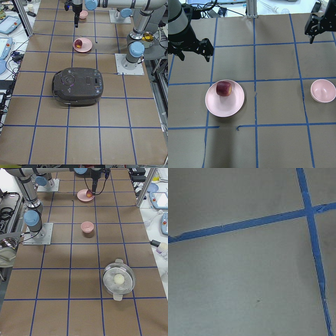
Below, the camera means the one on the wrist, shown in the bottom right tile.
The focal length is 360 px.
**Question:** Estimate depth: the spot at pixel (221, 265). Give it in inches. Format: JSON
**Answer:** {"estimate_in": 19.6}

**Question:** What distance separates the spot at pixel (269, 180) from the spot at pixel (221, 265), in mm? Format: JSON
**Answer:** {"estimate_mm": 132}

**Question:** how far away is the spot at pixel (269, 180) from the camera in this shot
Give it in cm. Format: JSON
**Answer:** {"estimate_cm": 47.0}

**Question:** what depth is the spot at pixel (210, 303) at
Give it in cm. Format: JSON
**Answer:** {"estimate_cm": 51.1}

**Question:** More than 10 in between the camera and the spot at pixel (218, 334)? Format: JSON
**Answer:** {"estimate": true}

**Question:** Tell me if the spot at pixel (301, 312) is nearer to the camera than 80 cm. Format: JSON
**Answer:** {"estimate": true}

